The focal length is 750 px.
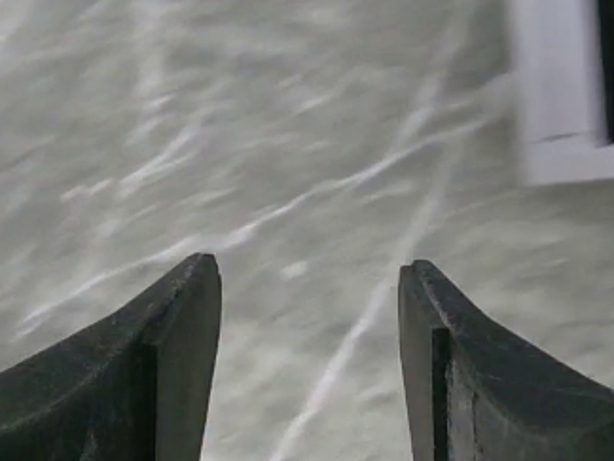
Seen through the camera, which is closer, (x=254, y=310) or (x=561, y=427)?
(x=561, y=427)

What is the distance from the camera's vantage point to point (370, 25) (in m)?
0.295

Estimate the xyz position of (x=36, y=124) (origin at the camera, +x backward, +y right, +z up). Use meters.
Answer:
(-0.300, -0.108, 0.043)

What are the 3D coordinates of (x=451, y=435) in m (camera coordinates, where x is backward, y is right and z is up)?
(-0.099, 0.019, -0.027)

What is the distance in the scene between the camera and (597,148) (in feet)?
0.797

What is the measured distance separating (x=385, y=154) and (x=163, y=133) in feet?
0.291

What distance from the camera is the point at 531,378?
8.4cm

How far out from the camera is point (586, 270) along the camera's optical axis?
0.293m

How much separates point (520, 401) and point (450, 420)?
2.6 centimetres

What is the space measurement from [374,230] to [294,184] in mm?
36

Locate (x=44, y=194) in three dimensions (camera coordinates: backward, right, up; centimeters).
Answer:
(-30.0, -10.4, 1.5)

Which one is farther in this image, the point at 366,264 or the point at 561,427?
the point at 366,264

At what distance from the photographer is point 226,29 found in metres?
0.297

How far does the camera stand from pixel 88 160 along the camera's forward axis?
0.299 meters

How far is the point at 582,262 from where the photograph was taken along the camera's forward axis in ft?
0.962

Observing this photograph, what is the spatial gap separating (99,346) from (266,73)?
211 millimetres

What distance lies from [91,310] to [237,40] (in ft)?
0.399

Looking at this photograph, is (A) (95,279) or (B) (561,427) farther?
(A) (95,279)

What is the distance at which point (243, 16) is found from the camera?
296mm

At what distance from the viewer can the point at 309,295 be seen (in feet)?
0.975

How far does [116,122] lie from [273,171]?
0.066 metres
